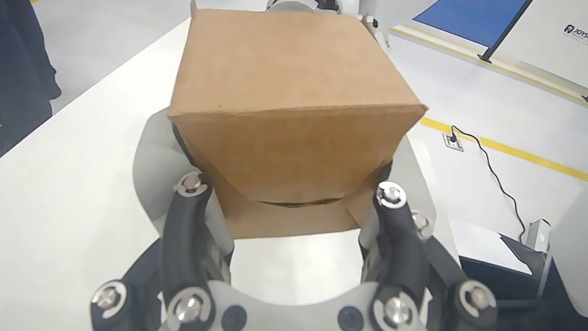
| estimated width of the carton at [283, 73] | 7cm. |
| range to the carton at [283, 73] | 9cm. |
